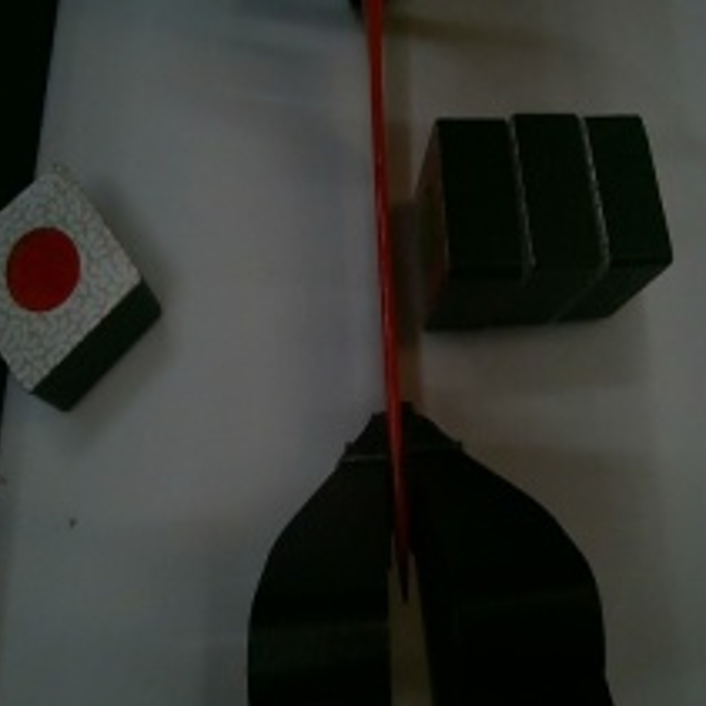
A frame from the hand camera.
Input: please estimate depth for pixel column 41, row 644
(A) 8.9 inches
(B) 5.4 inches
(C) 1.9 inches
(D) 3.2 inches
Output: B
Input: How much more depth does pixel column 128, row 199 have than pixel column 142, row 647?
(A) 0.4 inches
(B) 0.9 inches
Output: B
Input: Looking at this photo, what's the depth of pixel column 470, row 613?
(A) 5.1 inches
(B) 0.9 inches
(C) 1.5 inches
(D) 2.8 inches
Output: D
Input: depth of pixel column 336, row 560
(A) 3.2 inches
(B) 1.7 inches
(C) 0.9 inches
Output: A
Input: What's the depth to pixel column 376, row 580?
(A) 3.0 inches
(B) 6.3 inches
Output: A
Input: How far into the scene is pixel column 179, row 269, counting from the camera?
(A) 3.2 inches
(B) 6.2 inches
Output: B
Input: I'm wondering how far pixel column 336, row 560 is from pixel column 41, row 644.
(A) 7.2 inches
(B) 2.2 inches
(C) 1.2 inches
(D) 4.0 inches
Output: D
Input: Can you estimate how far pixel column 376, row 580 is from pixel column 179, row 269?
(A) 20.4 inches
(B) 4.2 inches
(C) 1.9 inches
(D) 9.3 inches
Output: B
